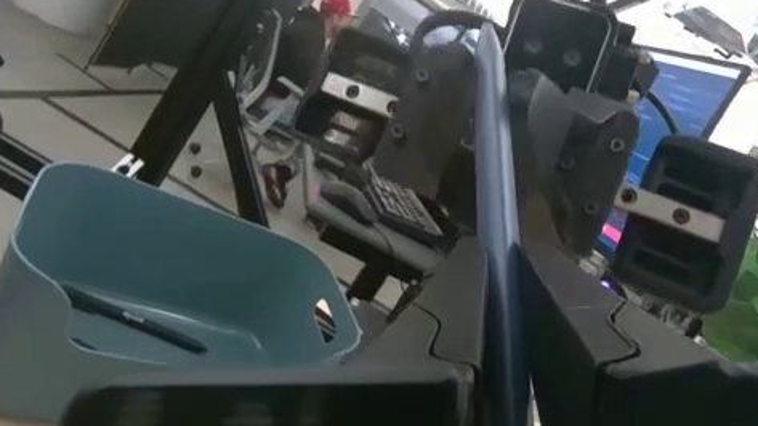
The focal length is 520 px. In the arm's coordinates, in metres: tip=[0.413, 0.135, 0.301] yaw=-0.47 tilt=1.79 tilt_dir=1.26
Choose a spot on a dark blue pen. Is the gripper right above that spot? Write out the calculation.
Dark blue pen: pixel (489, 196)
Spot straight below the gripper: (500, 254)
Offset right in the image ≈ -0.008 m
Offset up in the image ≈ 0.005 m
Image right, in the arm's axes = (cos(yaw), sin(yaw)) = (cos(-0.47), sin(-0.47)) = (0.892, -0.453)
Image up, in the arm's axes = (-sin(yaw), cos(yaw)) = (0.453, 0.892)
Move = offset right * image right + offset up * image up = -0.008 * (0.892, -0.453) + 0.005 * (0.453, 0.892) = (-0.005, 0.008) m
New position = tip + move = (0.413, 0.135) + (-0.005, 0.008) = (0.408, 0.143) m
Length of the move = sqrt((-0.005)^2 + 0.008^2) = 0.009 m
Lined up (within 0.02 m)? 0.009 < 0.02, so yes
